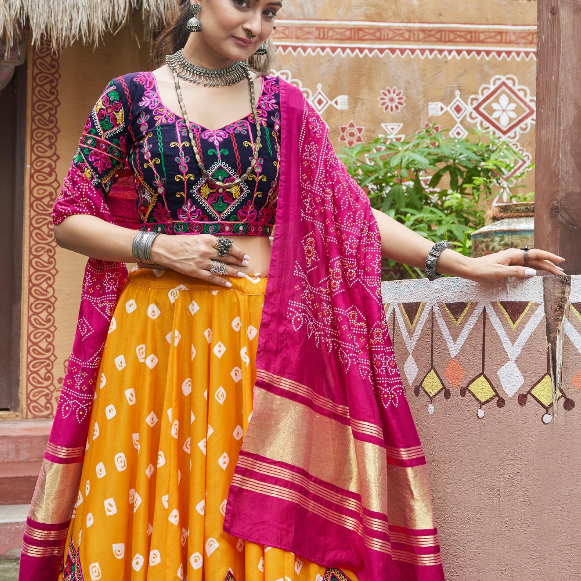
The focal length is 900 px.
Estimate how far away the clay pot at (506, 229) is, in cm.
336.9
